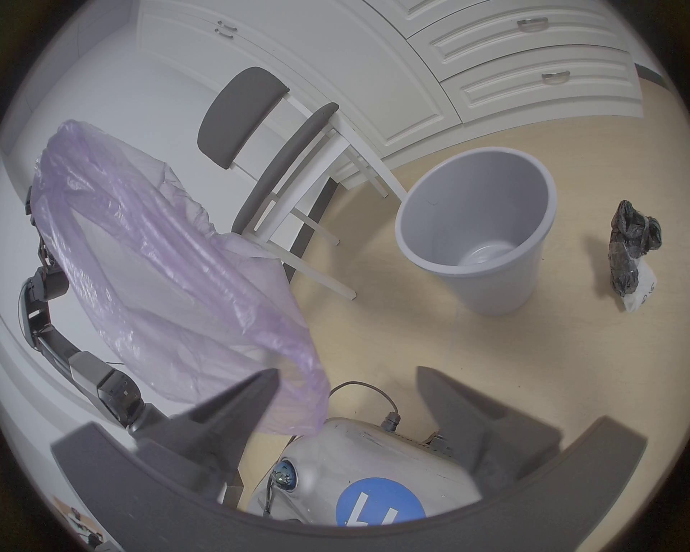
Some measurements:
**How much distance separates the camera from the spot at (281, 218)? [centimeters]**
~42.1 cm

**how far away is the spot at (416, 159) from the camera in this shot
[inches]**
~30.2 in

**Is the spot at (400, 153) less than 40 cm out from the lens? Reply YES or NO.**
NO

